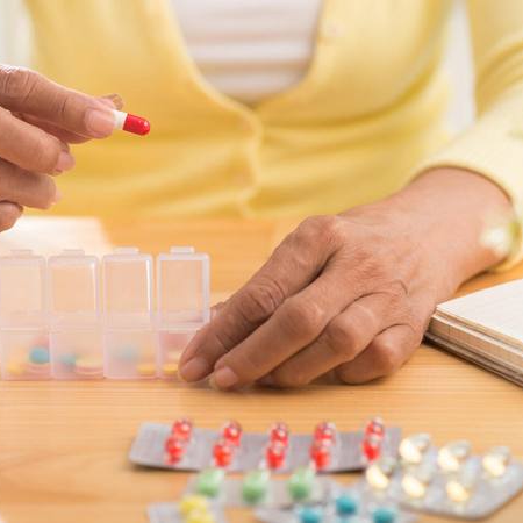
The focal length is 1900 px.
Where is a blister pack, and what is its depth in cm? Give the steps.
Position in the image: (262, 446)
Edges: (131, 446), (396, 446)
Apparent size = 396 − 131 = 265 px
Actual size ≈ 10.1 cm
Depth = focal length × actual size ÷ apparent size = 1900 × 10.1 ÷ 265 = 72.4 cm
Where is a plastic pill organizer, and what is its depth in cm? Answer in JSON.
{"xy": [99, 314], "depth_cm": 80.8}
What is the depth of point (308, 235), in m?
0.81
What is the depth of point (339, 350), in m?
0.78
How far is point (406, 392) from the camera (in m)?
0.78
